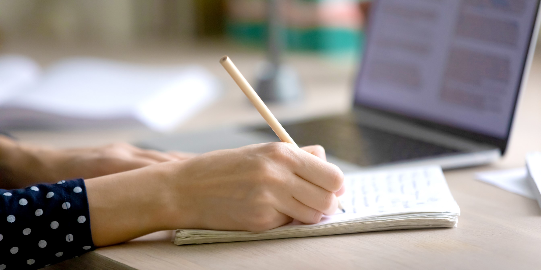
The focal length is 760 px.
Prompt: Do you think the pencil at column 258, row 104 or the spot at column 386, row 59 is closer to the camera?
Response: The pencil at column 258, row 104.

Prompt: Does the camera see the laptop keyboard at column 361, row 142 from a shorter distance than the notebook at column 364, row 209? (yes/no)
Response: no

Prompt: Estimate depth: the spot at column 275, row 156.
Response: The camera is 53.1 cm from the spot at column 275, row 156.

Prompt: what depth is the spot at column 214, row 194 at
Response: The spot at column 214, row 194 sits about 53.0 cm away.

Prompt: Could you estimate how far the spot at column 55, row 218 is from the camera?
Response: 51.7 cm.

